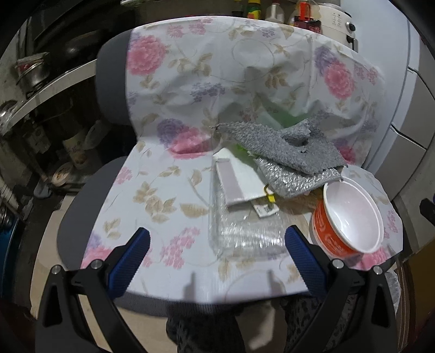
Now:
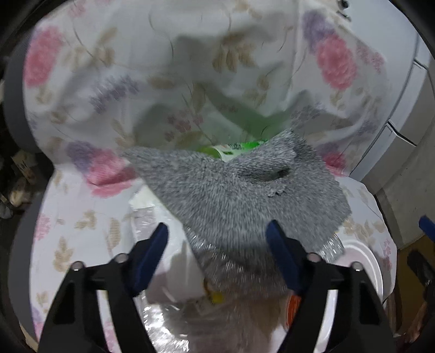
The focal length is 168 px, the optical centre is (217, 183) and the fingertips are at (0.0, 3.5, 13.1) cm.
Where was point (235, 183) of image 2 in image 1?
[280, 139]
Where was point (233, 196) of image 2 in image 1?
[280, 143]
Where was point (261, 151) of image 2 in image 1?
[292, 128]
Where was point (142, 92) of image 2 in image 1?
[226, 94]
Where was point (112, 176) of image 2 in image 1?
[192, 147]
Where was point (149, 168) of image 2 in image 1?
[238, 128]
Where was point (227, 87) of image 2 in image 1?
[272, 97]
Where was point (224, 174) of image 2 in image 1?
[275, 134]
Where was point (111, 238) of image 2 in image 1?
[193, 180]
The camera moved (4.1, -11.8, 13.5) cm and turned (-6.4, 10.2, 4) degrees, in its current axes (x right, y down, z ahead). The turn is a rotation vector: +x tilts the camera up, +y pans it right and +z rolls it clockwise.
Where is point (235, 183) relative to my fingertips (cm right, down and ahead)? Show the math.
Match in image 1: (280, 139)
Lens distortion: too large to triangulate
Depth ≈ 15.2 cm
Right of the camera = (x - centre x) × depth / focal length = (235 - 217) × 15.2 / 168 = 1.6 cm
Down from the camera = (y - centre y) × depth / focal length = (183 - 183) × 15.2 / 168 = 0.0 cm
Offset = (right, down, depth) - fingertips = (1.6, 0.0, 15.2) - (0.0, 3.5, 13.1) = (1.6, -3.5, 2.1) cm
If I closed now, would that point be between the fingertips? no
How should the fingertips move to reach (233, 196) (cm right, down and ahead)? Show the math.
Match in image 1: (280, 143)
Lens distortion: too large to triangulate
Depth ≈ 14.5 cm
Right of the camera = (x - centre x) × depth / focal length = (233 - 217) × 14.5 / 168 = 1.4 cm
Down from the camera = (y - centre y) × depth / focal length = (196 - 183) × 14.5 / 168 = 1.1 cm
Offset = (right, down, depth) - fingertips = (1.4, 1.1, 14.5) - (0.0, 3.5, 13.1) = (1.4, -2.4, 1.4) cm
If I closed now, would that point be between the fingertips? no
